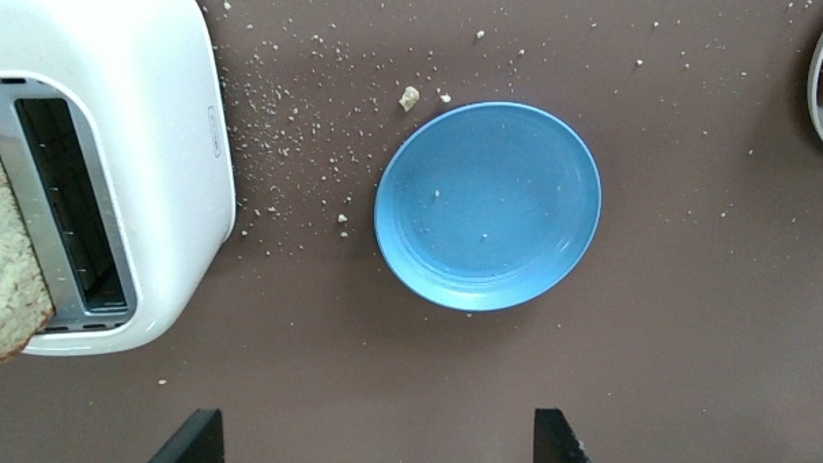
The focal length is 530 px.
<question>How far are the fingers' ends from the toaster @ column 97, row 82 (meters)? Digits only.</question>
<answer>0.214</answer>
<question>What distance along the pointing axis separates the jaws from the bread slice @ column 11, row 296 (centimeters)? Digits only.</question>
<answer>11.2</answer>
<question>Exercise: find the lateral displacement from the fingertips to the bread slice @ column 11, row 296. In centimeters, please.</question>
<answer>left by 20.2</answer>
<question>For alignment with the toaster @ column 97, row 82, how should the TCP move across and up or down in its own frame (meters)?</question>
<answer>left by 0.144, up by 0.121</answer>
